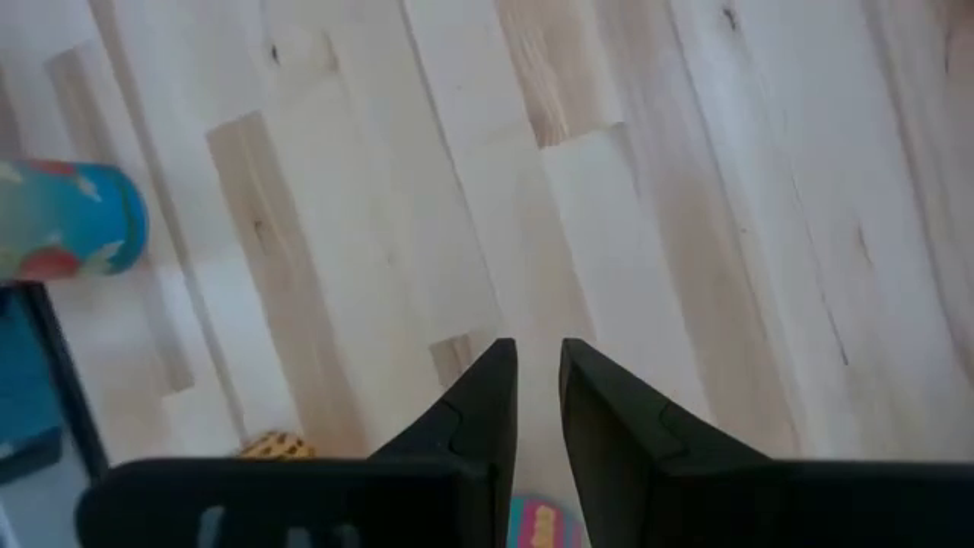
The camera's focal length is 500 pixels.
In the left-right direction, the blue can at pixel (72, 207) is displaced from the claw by twenty-three centimetres left.
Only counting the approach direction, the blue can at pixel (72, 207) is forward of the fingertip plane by fifteen centimetres.
